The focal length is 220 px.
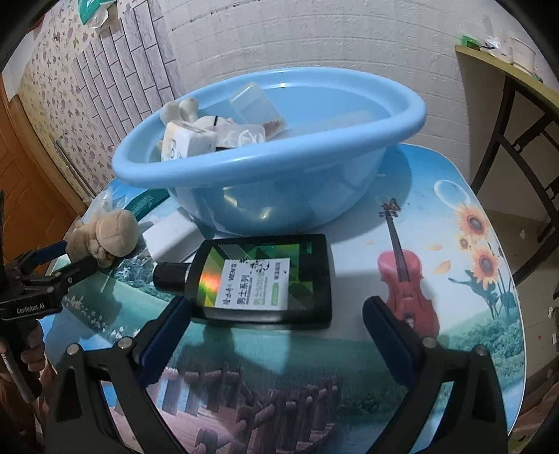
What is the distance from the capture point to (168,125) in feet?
0.450

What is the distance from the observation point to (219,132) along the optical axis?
16.2 cm

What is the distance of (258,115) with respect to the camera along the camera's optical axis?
18.4cm

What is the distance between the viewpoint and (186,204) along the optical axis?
0.131m

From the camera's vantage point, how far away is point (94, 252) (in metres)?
0.152

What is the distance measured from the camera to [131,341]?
6.3cm

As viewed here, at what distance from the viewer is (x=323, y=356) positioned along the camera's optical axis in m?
0.107

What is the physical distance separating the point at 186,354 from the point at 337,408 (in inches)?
3.93

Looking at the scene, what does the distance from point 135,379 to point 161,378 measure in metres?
0.087

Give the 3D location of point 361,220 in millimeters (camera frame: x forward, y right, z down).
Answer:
(166, 69, -12)

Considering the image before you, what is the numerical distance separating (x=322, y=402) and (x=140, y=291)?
0.163 metres

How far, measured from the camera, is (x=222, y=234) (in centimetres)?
17.8

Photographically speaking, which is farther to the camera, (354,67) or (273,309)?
(354,67)

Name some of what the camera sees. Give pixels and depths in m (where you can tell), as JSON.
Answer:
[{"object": "table", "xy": [454, 244], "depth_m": 0.134}, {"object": "flat black bottle", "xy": [258, 279], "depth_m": 0.120}, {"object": "dark metal shelf", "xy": [506, 115]}, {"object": "blue basin", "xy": [268, 164], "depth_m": 0.069}]

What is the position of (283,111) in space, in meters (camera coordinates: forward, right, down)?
(0.243, 0.008, -0.159)

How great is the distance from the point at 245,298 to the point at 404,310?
10.0 centimetres

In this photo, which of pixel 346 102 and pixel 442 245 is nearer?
pixel 442 245

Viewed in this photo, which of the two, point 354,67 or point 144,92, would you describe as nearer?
point 354,67
